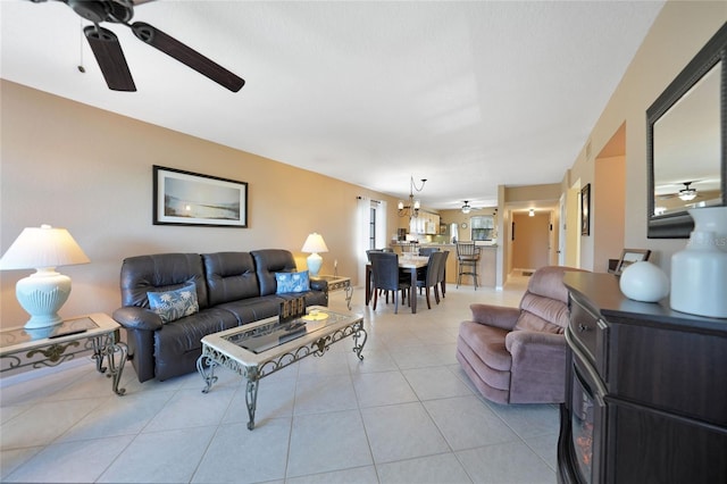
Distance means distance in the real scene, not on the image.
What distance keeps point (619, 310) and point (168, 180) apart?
3.79 m

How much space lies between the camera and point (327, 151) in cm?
375

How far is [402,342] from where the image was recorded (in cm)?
293

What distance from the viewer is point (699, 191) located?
1.01m

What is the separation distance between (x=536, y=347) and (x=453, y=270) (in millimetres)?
5323

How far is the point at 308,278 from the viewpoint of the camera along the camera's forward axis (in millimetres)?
3637

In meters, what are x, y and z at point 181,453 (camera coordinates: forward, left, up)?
(1.41, 0.99, -1.15)

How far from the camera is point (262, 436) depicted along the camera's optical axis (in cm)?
154

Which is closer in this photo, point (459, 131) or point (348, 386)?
point (348, 386)

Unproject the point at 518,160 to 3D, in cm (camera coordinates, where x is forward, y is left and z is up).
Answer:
(412, -246, 129)

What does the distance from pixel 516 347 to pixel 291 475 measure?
4.96 feet

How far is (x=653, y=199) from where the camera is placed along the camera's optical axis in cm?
134

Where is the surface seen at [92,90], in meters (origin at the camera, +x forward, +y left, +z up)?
(2.20, 2.29, 1.28)

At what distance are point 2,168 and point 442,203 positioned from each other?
8956 mm

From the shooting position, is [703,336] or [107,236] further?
[107,236]

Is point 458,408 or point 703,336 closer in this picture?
point 703,336

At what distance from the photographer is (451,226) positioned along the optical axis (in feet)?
35.6

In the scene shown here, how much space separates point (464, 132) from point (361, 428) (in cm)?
304

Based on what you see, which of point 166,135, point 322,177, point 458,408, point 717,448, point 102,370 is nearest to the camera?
point 717,448

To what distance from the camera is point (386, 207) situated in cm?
730

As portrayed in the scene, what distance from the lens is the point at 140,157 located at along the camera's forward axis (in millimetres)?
2756

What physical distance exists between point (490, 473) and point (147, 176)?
150 inches

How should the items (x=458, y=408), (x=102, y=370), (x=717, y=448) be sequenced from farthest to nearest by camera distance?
(x=102, y=370)
(x=458, y=408)
(x=717, y=448)
